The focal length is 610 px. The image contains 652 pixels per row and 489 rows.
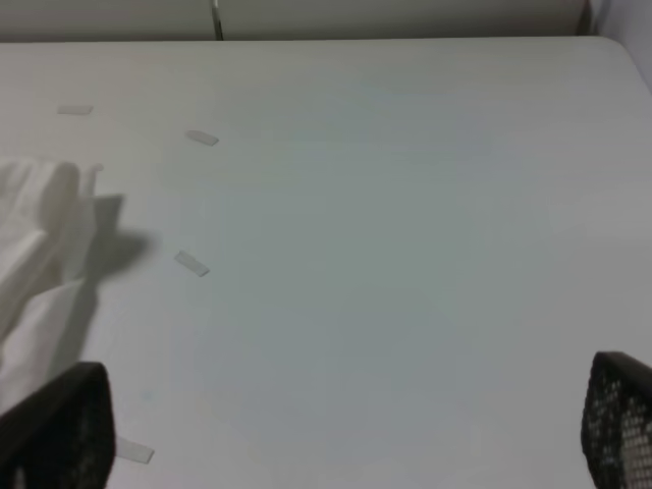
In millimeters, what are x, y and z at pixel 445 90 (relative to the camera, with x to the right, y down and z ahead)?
(119, -154, 603)

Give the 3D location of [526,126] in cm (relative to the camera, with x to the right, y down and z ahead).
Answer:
(18.4, -11.0, 56.3)

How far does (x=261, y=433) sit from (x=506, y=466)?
14.2cm

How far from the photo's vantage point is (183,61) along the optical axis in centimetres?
64.1

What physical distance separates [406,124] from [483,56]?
5.62 inches

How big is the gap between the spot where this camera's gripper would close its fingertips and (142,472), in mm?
274

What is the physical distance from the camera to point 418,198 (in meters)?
0.503

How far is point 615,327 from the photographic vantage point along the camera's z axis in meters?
0.414

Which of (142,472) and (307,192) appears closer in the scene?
(142,472)

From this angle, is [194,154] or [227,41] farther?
[227,41]

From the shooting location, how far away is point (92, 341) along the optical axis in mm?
412

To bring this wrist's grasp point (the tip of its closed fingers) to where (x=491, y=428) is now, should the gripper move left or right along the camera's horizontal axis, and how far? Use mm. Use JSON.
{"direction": "right", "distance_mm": 95}

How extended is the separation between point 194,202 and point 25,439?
0.423 metres

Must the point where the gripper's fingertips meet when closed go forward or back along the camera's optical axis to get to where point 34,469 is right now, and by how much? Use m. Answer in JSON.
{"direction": "back", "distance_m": 0.028}

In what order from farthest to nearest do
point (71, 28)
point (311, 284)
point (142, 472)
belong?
point (71, 28), point (311, 284), point (142, 472)

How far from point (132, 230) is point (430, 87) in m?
0.319

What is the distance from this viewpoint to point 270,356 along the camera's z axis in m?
0.403

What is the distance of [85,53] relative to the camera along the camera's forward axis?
65.3 centimetres

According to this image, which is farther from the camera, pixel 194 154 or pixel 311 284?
pixel 194 154

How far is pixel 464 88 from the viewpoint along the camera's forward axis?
1.987 ft

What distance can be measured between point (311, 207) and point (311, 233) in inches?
1.17

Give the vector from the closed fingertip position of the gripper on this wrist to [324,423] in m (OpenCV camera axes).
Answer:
(-0.004, 0.075, 0.251)

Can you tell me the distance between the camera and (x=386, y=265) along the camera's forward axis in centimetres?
45.5

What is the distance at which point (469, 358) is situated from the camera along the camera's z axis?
0.400 metres

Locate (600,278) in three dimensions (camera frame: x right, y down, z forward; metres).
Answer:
(0.197, 0.022, 0.442)

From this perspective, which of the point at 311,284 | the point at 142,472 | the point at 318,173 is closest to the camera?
the point at 142,472
